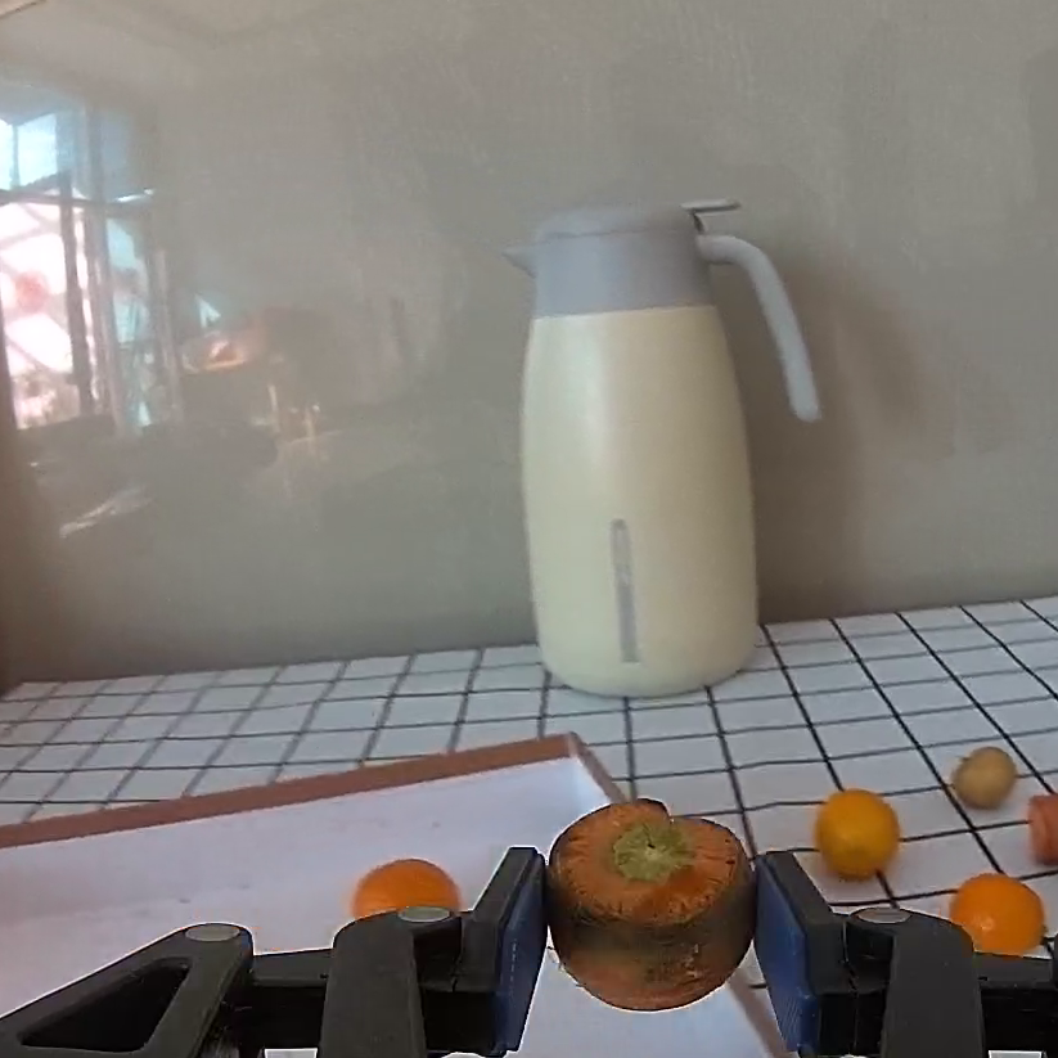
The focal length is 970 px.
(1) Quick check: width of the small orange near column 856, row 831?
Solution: 1.3 inches.
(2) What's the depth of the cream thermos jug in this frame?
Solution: 20.0 inches.
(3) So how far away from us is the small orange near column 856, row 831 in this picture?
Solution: 14.2 inches.
